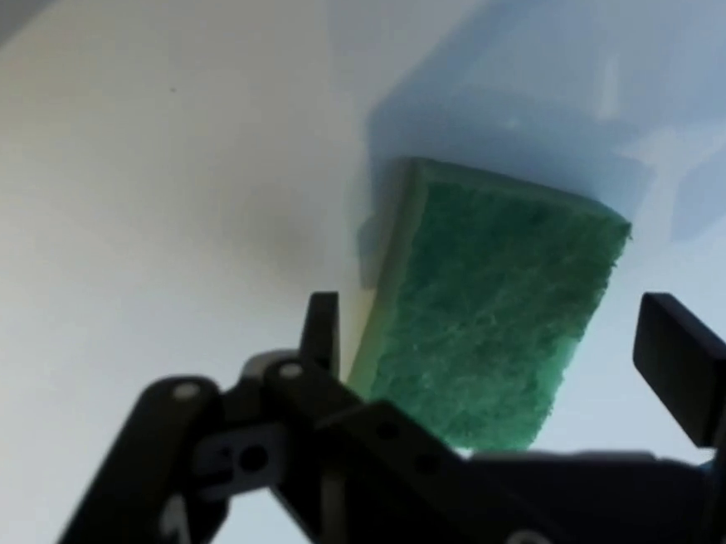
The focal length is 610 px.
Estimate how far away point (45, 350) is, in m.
0.172
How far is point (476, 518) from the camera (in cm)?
7.3
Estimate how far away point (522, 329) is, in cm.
17.7
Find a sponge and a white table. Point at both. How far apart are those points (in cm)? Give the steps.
Sponge: at (493, 299), depth: about 17.1 cm
White table: at (85, 283), depth: about 16.6 cm
Difference across the image: about 11.2 cm
Depth difference = 17.1 - 16.6 = 0.5 cm
Straight-line distance = sqrt(difference across the image^2 + depth difference^2) = sqrt(11.2^2 + 0.5^2) = 11.2 cm
